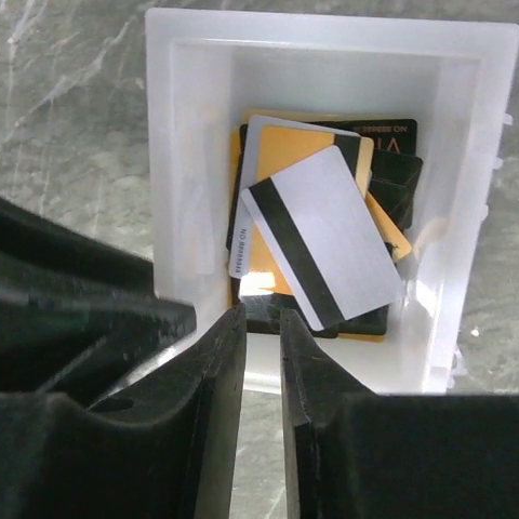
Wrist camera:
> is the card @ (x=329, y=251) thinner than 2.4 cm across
No
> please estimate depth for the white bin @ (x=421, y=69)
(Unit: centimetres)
21.9 cm
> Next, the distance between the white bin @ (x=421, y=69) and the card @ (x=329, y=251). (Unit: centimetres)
9.5 cm
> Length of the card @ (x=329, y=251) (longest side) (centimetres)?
8.1 cm
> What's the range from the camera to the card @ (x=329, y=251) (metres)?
0.230 m
